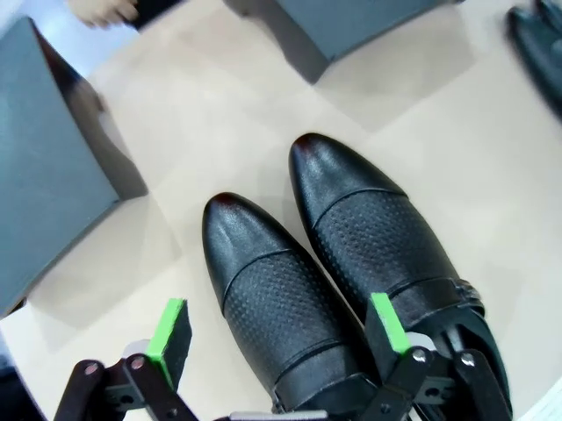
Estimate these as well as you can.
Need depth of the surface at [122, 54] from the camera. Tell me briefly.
Estimated at 304 millimetres.
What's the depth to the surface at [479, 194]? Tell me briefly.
About 248 millimetres.
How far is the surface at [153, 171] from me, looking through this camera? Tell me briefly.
About 281 millimetres from the camera.
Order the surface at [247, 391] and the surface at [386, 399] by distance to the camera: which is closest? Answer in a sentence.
That would be the surface at [386, 399].
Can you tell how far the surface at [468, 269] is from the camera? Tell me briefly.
About 242 millimetres.
